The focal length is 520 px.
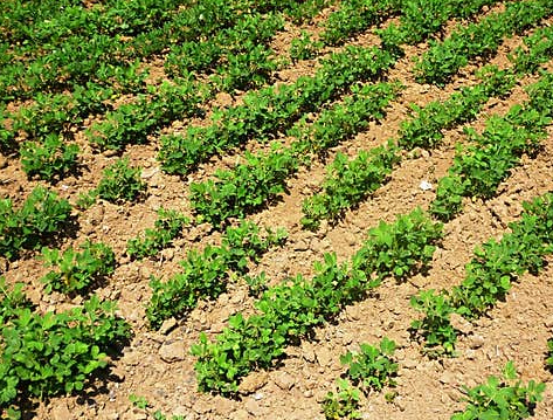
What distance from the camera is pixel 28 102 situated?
7.94m

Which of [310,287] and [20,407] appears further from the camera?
[310,287]

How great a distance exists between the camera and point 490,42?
30.9ft

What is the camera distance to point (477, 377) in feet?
15.4

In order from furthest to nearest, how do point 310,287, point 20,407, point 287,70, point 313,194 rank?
point 287,70
point 313,194
point 310,287
point 20,407

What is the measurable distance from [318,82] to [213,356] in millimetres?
4837

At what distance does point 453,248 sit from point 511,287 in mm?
784

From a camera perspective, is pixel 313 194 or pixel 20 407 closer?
pixel 20 407

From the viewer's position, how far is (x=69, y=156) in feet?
22.6

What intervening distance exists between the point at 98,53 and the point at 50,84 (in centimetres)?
93

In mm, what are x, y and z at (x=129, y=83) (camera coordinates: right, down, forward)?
(-2193, -1856, 8197)

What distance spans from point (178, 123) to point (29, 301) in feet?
11.2

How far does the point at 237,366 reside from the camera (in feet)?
15.3

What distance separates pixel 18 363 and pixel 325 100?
5.51m

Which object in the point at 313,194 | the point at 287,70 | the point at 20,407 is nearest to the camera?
the point at 20,407

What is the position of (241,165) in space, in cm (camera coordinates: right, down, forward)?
(-43, -54, 667)

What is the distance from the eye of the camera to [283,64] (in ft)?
29.0

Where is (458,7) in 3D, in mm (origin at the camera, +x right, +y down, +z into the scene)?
(3607, -3928, 10524)

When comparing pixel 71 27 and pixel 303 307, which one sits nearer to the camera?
pixel 303 307

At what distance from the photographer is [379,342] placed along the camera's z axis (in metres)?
5.04

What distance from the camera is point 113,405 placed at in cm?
458

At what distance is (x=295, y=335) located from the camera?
201 inches

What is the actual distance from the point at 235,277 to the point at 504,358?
2860mm
